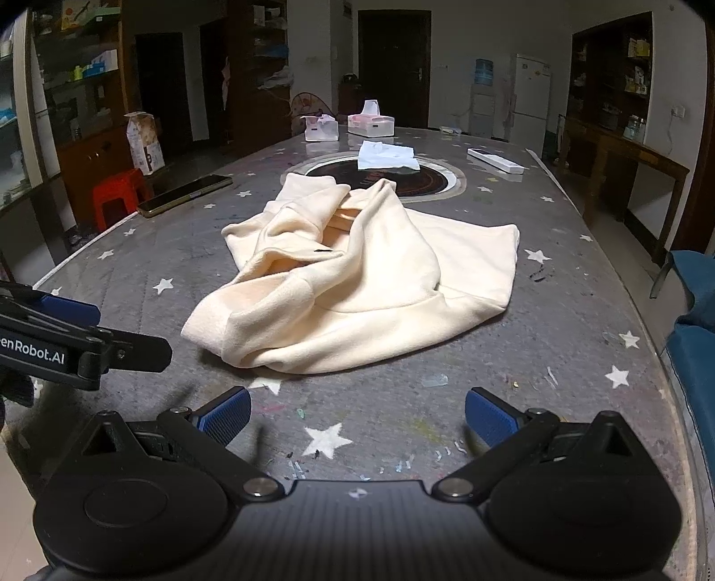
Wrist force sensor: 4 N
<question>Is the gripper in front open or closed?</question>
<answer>Open</answer>
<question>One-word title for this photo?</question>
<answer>Laundry</answer>
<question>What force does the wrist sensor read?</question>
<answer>4 N</answer>
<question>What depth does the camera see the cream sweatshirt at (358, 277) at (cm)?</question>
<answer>The distance from the camera to the cream sweatshirt at (358, 277) comes out to 18.6 centimeters.</answer>
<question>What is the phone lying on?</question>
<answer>The table</answer>
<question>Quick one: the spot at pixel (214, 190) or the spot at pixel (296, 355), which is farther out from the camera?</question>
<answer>Between the spot at pixel (296, 355) and the spot at pixel (214, 190), the object deeper in the scene is the spot at pixel (214, 190).</answer>
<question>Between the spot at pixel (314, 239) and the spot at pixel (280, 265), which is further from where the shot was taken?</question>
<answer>Of the spot at pixel (280, 265) and the spot at pixel (314, 239), the one with the larger depth is the spot at pixel (314, 239).</answer>
